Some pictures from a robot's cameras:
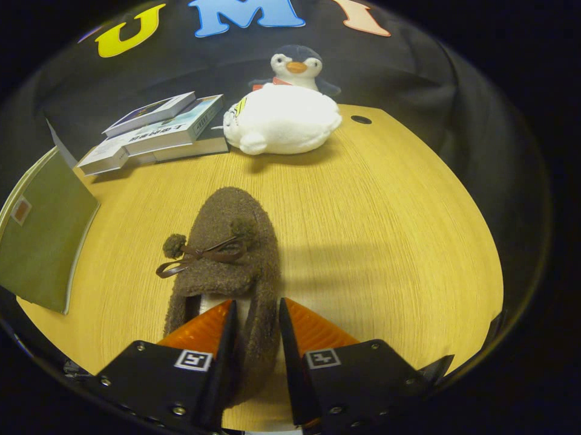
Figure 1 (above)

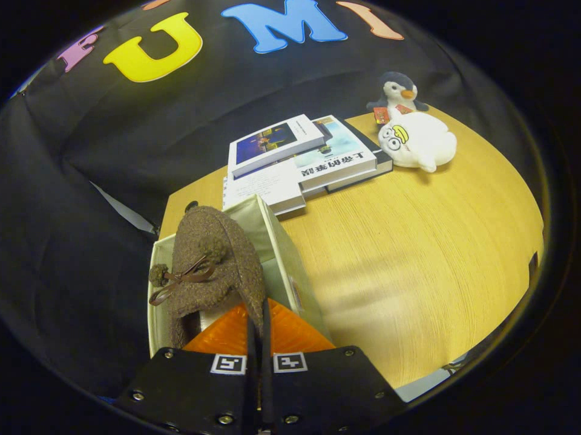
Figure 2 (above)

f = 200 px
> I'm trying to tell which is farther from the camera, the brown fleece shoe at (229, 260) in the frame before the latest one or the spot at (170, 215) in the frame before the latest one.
the spot at (170, 215) in the frame before the latest one
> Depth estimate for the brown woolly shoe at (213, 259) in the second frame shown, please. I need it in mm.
about 132 mm
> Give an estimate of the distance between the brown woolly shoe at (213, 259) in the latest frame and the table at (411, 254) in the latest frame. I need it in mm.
about 307 mm
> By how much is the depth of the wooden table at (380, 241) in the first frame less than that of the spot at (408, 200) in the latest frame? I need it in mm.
132 mm
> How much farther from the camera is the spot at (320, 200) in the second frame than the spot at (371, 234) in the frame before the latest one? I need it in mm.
197 mm
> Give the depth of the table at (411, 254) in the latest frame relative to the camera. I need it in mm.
about 281 mm
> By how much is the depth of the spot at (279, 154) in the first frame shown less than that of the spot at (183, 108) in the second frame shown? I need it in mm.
119 mm
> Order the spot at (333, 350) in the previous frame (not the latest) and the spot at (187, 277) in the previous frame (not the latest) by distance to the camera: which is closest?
the spot at (333, 350) in the previous frame (not the latest)
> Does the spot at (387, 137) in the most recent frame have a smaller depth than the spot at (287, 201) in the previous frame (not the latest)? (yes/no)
no
